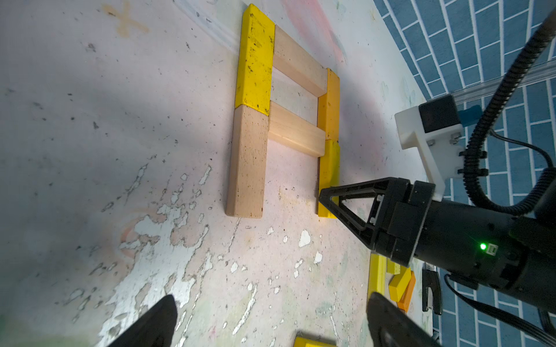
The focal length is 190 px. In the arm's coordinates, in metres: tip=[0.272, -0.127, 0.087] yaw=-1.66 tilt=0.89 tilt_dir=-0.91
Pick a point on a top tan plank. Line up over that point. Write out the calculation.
Top tan plank: pixel (297, 62)
Spot straight below the gripper: (207, 262)
Offset right in the picture ≈ 0.090 m
Offset up in the picture ≈ 0.186 m
Picture right, in the arm's axes = (cos(yaw), sin(yaw)) = (cos(-1.66), sin(-1.66)) = (-0.089, -0.996)
Picture up, in the arm's axes = (-sin(yaw), cos(yaw)) = (0.996, -0.089)
Move = offset right × picture right + offset up × picture up = 0.090 × (-0.089, -0.996) + 0.186 × (0.996, -0.089) = (0.177, -0.106) m
New position = tip + move = (0.272, -0.127) + (0.177, -0.106) = (0.449, -0.233) m
Distance to move = √(0.177² + (-0.106)²) = 0.206 m
Lined up before moving (within 0.02 m)? 0.206 ≥ 0.02, so no
